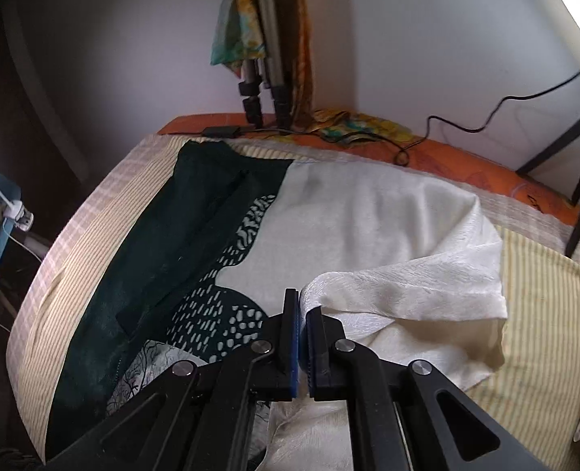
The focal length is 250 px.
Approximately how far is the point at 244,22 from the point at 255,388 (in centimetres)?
31.6

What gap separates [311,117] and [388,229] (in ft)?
0.66

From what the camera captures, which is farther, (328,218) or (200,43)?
(200,43)

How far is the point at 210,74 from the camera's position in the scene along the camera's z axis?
0.35 m

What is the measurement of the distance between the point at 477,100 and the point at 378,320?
28.4cm

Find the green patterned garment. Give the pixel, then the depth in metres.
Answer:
[198,229], 0.240 metres

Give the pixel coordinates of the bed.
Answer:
(72, 237)

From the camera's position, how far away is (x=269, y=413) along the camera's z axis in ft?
0.45

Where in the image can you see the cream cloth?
(375,220)

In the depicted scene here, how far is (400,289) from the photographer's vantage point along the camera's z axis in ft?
0.47

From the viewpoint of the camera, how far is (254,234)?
0.738 feet

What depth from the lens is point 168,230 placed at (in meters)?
0.25

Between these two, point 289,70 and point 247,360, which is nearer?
point 247,360

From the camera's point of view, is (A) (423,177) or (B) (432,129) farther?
(B) (432,129)

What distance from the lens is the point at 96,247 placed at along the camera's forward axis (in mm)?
268

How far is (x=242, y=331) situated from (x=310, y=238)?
0.10m

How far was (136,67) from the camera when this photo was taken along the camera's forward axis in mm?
375

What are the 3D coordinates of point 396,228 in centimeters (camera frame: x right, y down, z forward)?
(8.8, -0.6, 19.3)

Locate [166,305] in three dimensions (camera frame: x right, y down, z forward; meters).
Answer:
(-0.110, 0.062, 0.196)

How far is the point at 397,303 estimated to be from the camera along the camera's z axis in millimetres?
142
